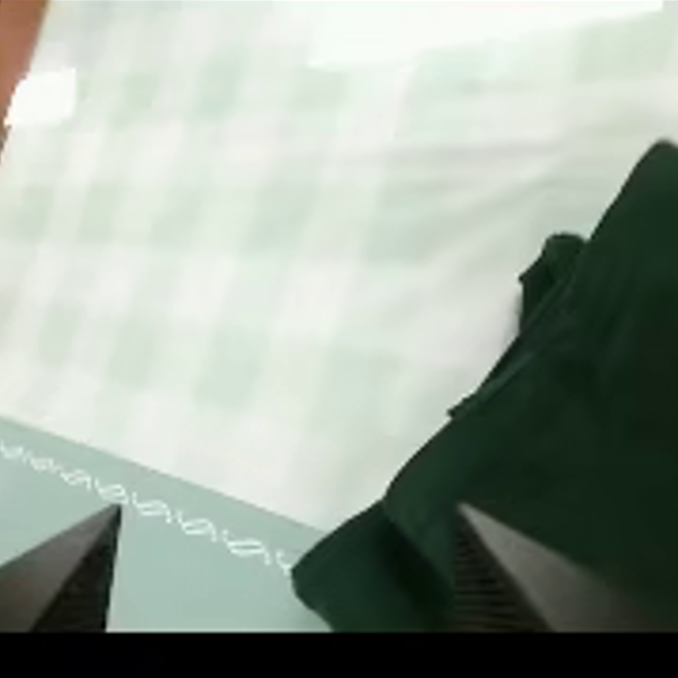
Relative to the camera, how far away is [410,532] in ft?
1.01

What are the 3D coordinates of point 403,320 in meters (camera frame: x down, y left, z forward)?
(-0.008, -0.026, 0.359)

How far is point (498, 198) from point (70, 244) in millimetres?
303

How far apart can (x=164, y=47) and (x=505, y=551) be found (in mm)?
449

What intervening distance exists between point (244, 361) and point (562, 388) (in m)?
0.17

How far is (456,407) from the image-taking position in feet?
1.06

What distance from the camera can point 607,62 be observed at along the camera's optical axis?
0.33 metres

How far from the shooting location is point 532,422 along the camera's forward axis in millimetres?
300

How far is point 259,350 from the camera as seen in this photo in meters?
0.41

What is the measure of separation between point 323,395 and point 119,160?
24.5 centimetres

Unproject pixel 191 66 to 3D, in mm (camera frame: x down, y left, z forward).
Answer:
(-160, 87, 510)

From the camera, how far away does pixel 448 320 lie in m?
0.34

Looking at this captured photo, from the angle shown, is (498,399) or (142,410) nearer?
(498,399)

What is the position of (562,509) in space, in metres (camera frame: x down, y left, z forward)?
(0.056, -0.073, 0.288)

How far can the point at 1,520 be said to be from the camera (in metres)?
0.50

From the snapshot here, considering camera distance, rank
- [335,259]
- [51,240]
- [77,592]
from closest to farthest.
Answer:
[77,592] → [335,259] → [51,240]

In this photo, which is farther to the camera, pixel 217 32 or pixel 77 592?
pixel 217 32

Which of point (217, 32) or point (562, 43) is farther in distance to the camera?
point (217, 32)

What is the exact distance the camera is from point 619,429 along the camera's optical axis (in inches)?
11.19

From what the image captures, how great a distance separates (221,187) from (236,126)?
1.37 inches

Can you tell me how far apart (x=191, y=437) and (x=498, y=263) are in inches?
6.85

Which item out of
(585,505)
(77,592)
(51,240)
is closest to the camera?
(77,592)

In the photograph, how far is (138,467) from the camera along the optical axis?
1.436 ft
